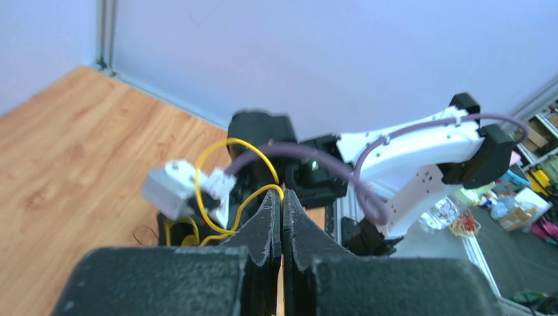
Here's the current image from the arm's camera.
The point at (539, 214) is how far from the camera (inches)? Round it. 120 inches
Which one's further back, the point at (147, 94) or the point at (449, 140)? the point at (147, 94)
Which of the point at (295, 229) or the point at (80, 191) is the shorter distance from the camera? the point at (295, 229)
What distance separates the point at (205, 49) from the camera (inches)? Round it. 28 inches
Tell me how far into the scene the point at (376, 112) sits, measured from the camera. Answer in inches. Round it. 31 inches
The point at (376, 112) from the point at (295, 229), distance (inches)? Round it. 30 inches
